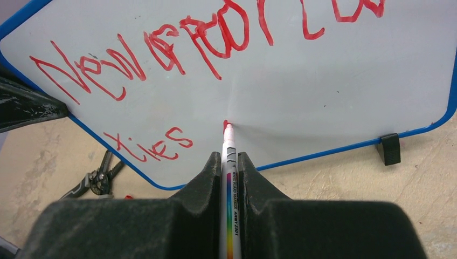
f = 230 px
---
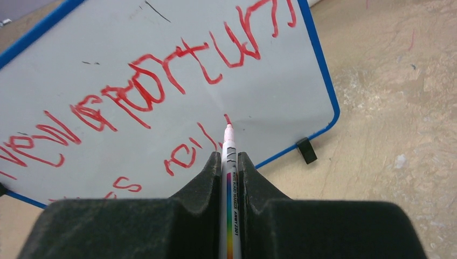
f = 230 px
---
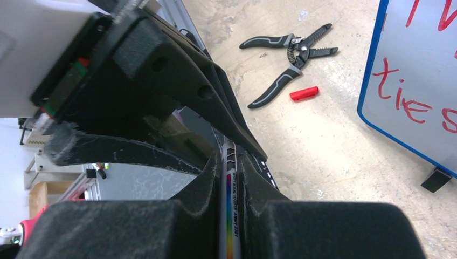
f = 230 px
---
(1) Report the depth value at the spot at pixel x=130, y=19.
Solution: Approx. 8.6 centimetres
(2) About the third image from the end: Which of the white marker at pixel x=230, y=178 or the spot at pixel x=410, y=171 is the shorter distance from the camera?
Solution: The white marker at pixel x=230, y=178
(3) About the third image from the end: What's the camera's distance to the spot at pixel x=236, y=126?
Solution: Approx. 20.5 centimetres
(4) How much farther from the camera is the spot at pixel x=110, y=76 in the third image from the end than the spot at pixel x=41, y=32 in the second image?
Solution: 3.9 centimetres
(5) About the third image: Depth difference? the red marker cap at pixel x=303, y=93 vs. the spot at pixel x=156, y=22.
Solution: Approx. 25.2 centimetres
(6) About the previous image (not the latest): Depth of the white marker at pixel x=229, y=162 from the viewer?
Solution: Approx. 14.2 centimetres
